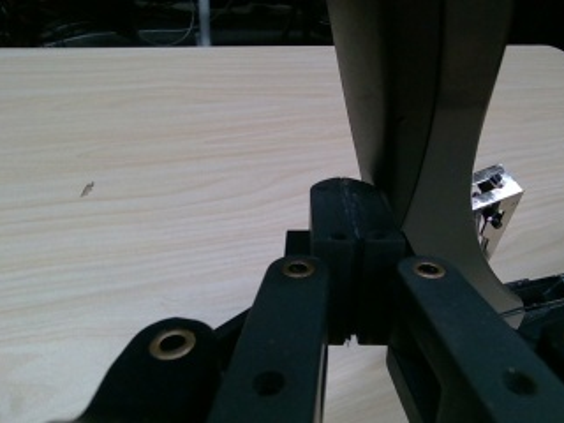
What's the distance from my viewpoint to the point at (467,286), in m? I'd say 0.068 m.
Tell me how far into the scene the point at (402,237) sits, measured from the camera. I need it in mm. The depth is 81 mm.
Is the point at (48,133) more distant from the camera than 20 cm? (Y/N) Y
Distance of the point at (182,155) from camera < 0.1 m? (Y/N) N
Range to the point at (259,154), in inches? 13.4 in or so.
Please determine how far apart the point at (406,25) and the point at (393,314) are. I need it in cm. Somewhere around 6.0 cm.
